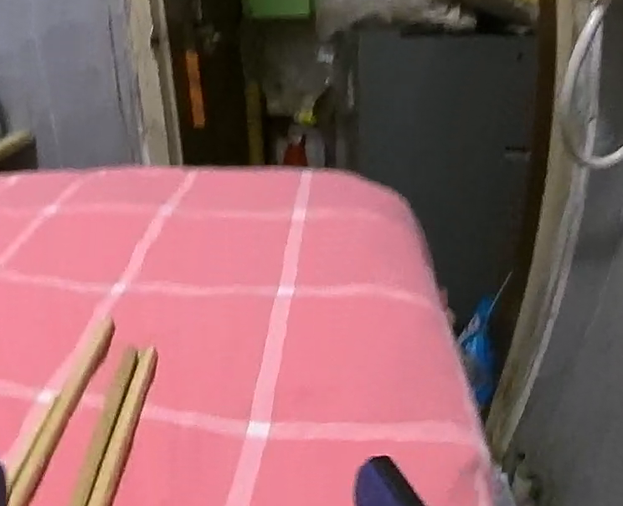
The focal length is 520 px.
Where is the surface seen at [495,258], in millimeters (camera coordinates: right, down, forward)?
(487, 3, 1299)

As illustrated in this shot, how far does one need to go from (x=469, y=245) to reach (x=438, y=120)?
12.80 inches

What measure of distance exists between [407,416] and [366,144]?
101.1 cm

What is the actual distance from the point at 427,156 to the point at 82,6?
0.81 metres

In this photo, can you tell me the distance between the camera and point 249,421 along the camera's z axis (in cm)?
22.5

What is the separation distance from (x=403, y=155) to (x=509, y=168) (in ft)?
0.91

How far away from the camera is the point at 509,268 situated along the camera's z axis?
130.8cm

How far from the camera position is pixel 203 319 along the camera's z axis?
0.29m

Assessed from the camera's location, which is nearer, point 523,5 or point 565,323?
point 565,323

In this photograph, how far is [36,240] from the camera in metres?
0.36

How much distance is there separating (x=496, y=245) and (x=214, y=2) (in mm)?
1044

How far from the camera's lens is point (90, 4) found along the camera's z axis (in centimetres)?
73.1

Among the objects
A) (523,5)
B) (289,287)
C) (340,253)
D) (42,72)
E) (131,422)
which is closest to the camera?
(131,422)

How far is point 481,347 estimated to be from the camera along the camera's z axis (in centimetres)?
121.2

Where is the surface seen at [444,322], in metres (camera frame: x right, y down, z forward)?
(0.081, 0.039, 0.303)

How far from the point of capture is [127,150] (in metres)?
0.85

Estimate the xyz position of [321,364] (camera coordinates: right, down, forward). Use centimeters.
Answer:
(0.6, 5.6, 25.9)

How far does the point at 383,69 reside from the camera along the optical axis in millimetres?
1107

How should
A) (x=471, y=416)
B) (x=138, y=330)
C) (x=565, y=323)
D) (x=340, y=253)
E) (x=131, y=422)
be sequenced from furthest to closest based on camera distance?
(x=565, y=323) → (x=340, y=253) → (x=138, y=330) → (x=471, y=416) → (x=131, y=422)

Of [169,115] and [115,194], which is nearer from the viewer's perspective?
[115,194]

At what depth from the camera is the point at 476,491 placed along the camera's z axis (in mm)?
192

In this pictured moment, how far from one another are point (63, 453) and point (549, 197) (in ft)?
2.96

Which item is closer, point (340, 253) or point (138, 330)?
point (138, 330)
